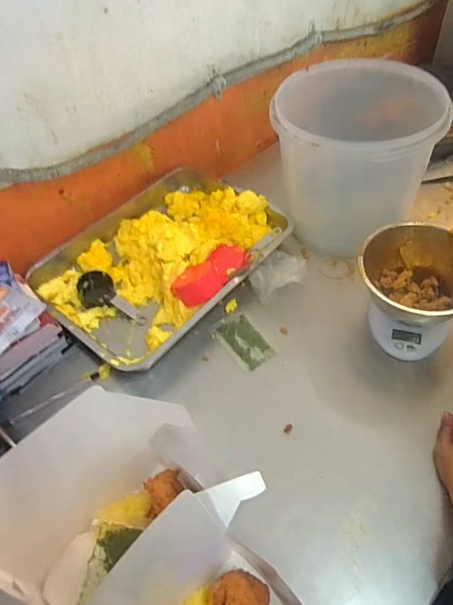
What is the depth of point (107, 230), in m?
0.70
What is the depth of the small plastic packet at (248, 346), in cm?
65.7
